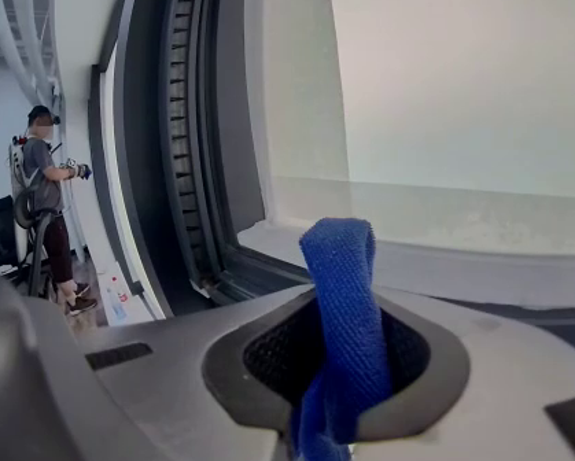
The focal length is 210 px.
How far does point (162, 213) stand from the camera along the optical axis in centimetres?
17.7

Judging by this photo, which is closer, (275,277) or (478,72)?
(478,72)

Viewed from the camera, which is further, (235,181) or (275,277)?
(235,181)

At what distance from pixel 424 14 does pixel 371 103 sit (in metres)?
0.07

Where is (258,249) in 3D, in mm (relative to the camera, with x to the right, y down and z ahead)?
(-23, 15, 174)

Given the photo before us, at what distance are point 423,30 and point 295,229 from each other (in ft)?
0.61

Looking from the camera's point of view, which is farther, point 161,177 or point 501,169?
point 161,177

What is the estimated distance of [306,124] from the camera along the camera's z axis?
15.3 centimetres

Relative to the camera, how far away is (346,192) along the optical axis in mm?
153

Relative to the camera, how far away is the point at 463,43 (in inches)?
2.38

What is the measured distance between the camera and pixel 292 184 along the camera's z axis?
0.18 meters

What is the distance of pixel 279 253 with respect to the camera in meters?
0.16

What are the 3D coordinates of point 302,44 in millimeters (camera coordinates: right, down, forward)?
(4, -149, 128)

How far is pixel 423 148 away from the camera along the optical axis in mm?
105

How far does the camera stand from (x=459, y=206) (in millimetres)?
103

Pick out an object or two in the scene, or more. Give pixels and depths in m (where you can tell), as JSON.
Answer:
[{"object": "ledge", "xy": [448, 261], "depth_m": 0.107}, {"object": "cloth", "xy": [341, 308]}]

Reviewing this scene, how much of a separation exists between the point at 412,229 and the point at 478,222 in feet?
0.15
